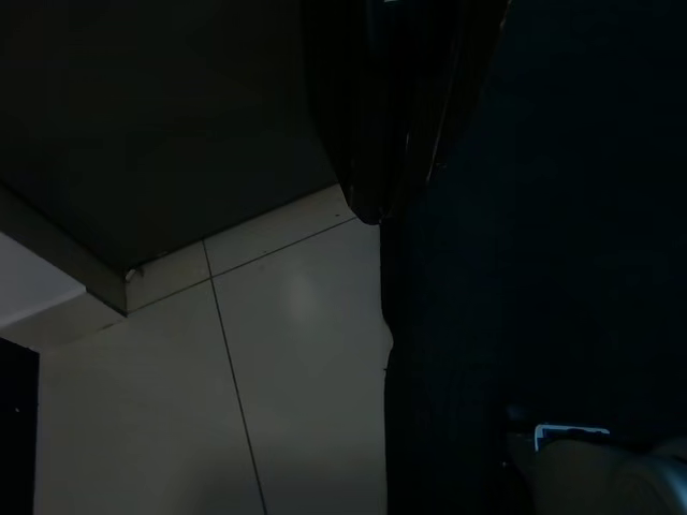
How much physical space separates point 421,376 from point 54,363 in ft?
2.075

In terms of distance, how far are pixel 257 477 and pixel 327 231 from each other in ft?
1.373

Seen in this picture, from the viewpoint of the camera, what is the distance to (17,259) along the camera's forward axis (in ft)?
1.933

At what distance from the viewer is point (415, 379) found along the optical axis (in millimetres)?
606

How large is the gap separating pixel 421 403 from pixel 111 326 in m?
0.560

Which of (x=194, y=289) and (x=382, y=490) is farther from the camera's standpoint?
(x=194, y=289)

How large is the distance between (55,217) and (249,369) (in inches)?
15.05

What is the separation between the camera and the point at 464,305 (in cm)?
64.7

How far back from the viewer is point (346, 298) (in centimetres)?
70.4

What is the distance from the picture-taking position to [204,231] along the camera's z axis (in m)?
0.805

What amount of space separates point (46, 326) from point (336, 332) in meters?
0.485

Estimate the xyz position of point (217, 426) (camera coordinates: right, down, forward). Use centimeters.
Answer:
(-19.2, 24.3, 64.0)

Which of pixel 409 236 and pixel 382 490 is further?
pixel 409 236

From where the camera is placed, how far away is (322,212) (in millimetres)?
811

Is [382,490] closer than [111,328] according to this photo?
Yes

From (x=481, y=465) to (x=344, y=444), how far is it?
181 mm

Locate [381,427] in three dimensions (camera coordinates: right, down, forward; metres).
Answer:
(0.051, 0.224, 0.587)

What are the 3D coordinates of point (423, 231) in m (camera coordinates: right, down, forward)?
(0.134, -0.057, 0.729)

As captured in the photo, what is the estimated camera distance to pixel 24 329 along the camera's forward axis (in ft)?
2.260

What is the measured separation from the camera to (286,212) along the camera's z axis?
32.59 inches

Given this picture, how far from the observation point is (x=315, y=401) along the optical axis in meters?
0.627
